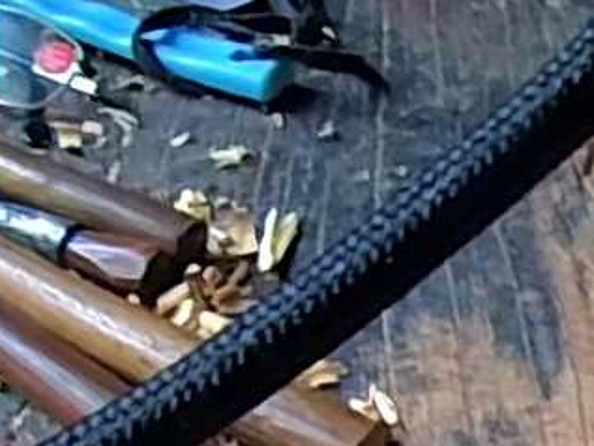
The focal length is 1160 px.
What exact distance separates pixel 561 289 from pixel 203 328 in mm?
99

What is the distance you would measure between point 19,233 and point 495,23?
0.214 meters

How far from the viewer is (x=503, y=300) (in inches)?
12.49

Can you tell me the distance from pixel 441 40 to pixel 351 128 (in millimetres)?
73

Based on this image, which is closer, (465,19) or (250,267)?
(250,267)

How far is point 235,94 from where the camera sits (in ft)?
1.295

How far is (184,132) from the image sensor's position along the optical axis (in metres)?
0.382

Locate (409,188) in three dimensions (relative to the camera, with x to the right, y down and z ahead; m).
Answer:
(0.035, -0.011, 0.361)

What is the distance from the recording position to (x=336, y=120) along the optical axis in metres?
0.388

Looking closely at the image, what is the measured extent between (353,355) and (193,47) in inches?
5.89

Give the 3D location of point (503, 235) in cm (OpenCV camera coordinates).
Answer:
(6.0, 0.4, 34.1)

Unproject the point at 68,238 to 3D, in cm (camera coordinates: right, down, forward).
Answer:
(-6.3, 0.4, 31.8)

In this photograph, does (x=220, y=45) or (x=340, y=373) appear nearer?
(x=340, y=373)

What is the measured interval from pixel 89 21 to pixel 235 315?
0.516 ft

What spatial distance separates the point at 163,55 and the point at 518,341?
0.169 metres

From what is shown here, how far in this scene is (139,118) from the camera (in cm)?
38.8

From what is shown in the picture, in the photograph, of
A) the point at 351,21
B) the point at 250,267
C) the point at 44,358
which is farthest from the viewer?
the point at 351,21

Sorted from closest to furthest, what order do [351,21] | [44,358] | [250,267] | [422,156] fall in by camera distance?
[44,358], [250,267], [422,156], [351,21]

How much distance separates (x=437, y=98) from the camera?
40.3cm

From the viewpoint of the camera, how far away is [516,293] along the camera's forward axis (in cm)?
32.0

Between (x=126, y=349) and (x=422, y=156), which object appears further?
(x=422, y=156)

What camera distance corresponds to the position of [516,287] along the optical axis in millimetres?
322

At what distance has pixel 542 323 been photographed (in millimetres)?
310
